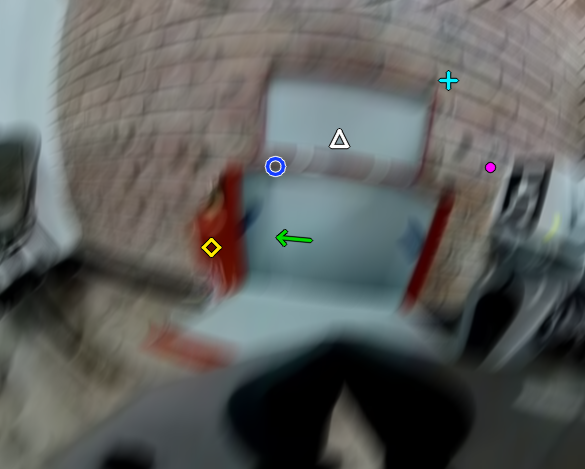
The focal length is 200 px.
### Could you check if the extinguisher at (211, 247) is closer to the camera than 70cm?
Yes.

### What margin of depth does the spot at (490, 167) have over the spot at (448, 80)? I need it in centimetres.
4.9cm.

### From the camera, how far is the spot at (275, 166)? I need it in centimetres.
44.4cm.

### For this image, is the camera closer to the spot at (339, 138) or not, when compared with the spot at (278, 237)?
Yes.

